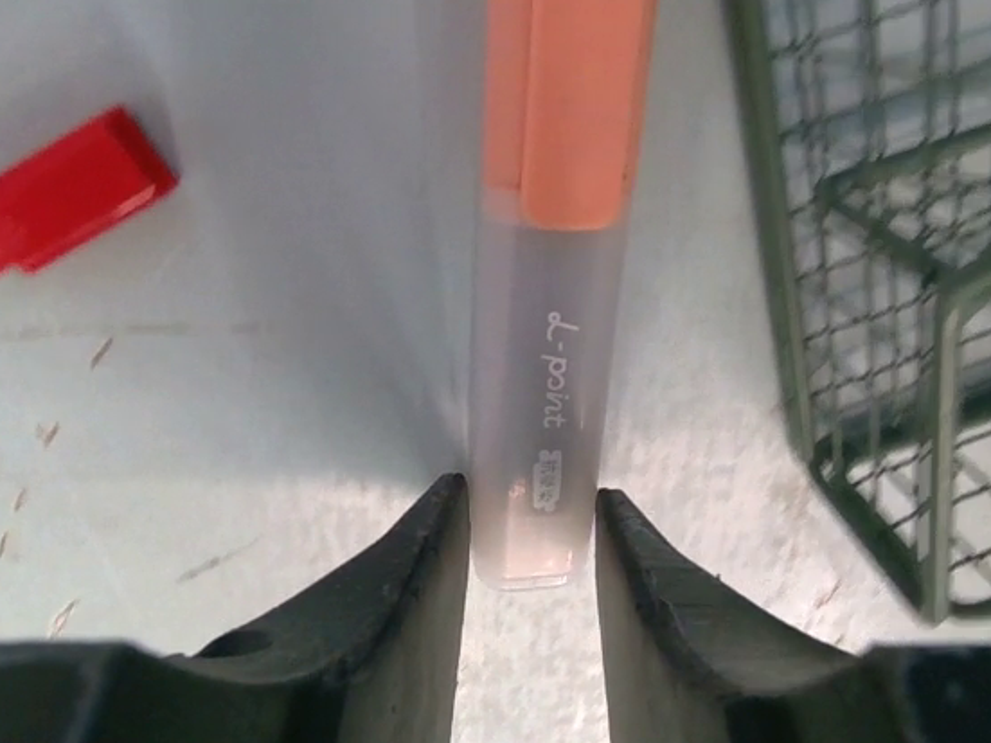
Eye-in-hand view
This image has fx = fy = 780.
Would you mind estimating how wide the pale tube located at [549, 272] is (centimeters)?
About 2.4 cm, judging by the image.
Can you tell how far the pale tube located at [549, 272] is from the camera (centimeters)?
Roughly 11.5 cm.
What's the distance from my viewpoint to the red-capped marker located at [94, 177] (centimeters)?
That's 10.3 cm.
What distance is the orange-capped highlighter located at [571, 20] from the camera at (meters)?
It's about 0.095 m away.
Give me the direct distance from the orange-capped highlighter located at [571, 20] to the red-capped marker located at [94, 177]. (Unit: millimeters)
Close to 66 mm.
